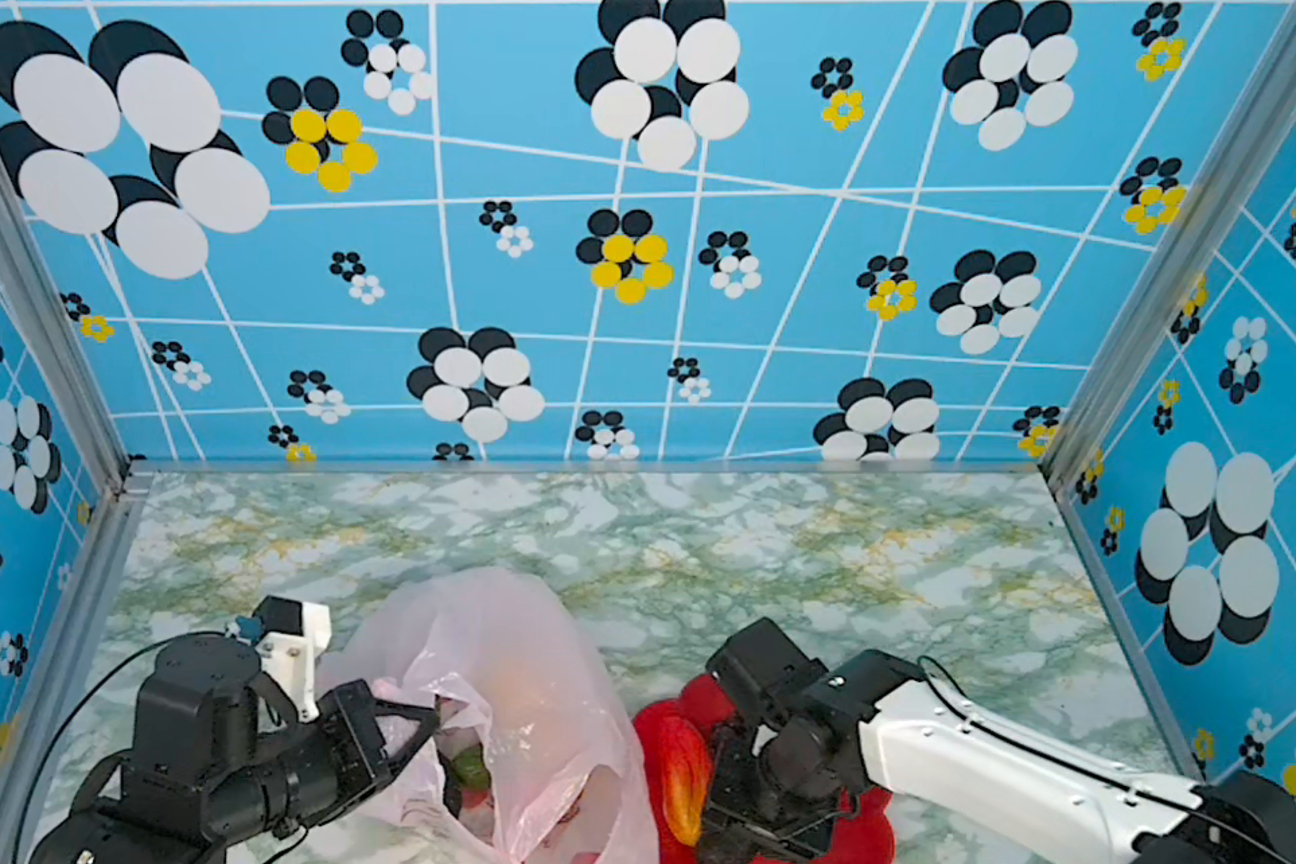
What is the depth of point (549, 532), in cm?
116.8
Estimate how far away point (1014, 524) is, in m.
1.17
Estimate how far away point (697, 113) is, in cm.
93.7
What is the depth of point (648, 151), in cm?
95.9
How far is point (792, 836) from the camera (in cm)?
77.4
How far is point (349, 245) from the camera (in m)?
1.04
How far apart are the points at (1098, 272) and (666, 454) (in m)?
0.51
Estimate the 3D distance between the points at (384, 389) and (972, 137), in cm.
67.5
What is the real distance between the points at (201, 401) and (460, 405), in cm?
31.1
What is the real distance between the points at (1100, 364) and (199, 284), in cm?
101.7
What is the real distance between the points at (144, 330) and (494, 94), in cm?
47.9
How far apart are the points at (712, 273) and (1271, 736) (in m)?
0.70
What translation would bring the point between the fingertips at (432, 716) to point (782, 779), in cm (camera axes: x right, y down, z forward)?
25.6, 5.0, 2.0
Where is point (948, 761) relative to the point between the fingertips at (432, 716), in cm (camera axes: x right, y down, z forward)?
30.9, 0.3, -14.1
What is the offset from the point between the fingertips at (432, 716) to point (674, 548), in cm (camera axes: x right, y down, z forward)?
24.0, -12.4, 44.1
